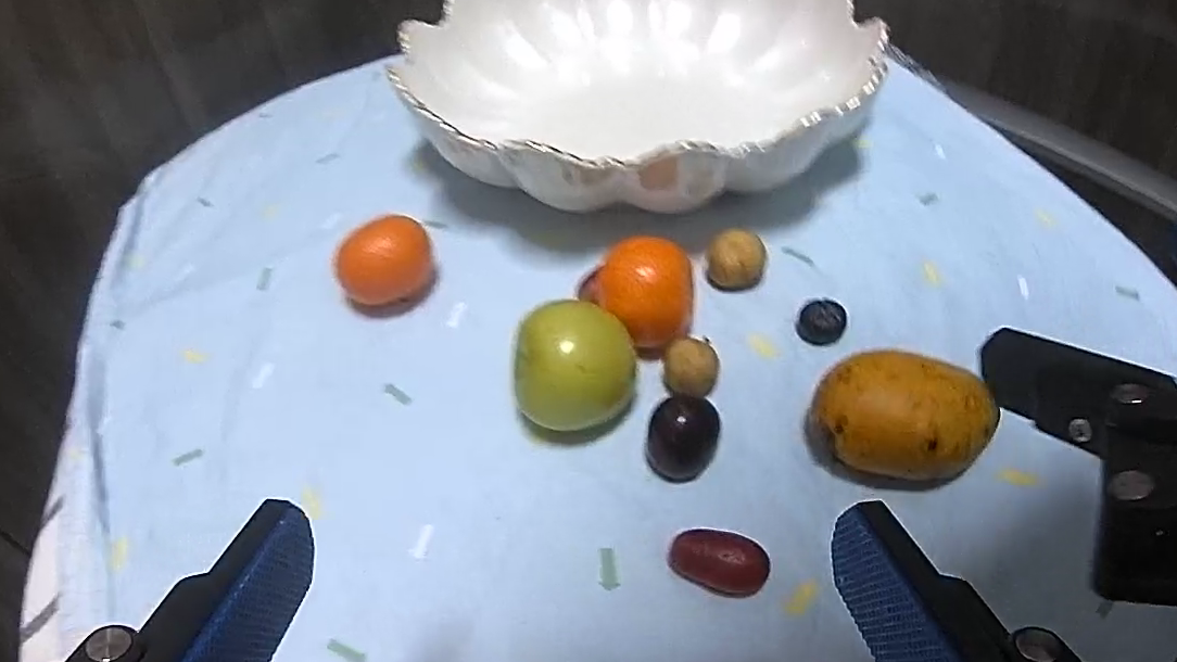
the green apple located at (576, 363) how wide
1) 0.4 inches
2) 1.7 inches
3) 0.7 inches
4) 1.1 inches
2) 1.7 inches
Along the viewing direction, how far away is the small oblong red fruit located at (726, 564)?
1) 7.8 inches
2) 2.0 inches
3) 1.0 inches
4) 3.9 inches
1) 7.8 inches
Which is the closer of the two, the white scalloped bowl located at (666, 84) or the green apple located at (576, 363)?
1) the white scalloped bowl
2) the green apple
2) the green apple
